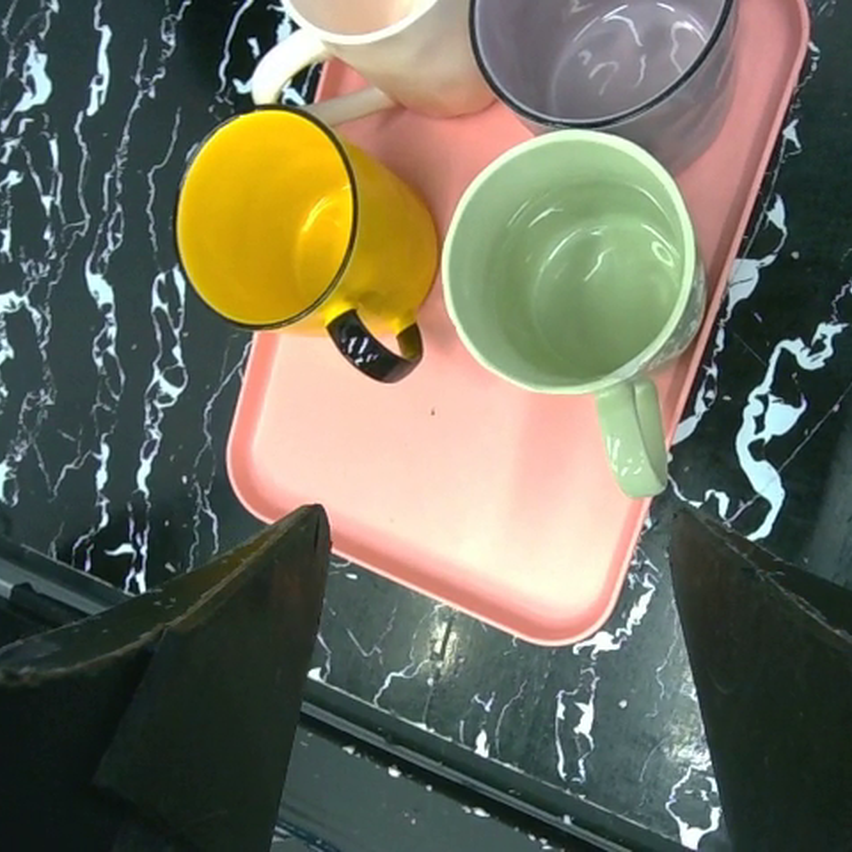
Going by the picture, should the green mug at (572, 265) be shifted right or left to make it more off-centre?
right
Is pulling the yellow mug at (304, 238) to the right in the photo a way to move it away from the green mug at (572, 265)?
no
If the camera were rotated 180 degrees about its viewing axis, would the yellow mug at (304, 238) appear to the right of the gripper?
yes
